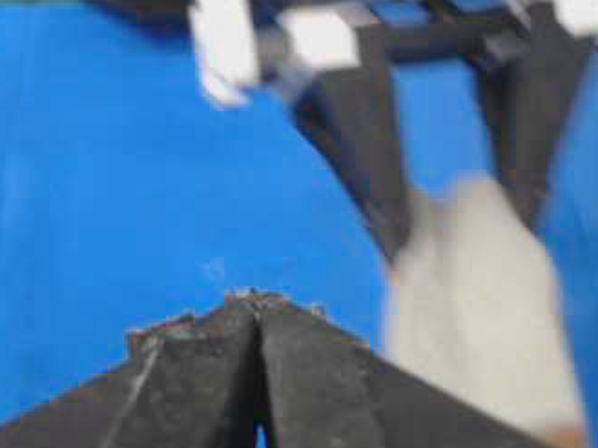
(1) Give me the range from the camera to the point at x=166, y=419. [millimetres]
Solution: ~97 mm.
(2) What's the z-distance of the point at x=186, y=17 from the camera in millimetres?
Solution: ~722 mm.
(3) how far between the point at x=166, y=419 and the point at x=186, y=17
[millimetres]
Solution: ~644 mm.
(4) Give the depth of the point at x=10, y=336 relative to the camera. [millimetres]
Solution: ~514 mm.
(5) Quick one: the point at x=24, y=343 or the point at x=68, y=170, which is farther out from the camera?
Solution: The point at x=68, y=170.
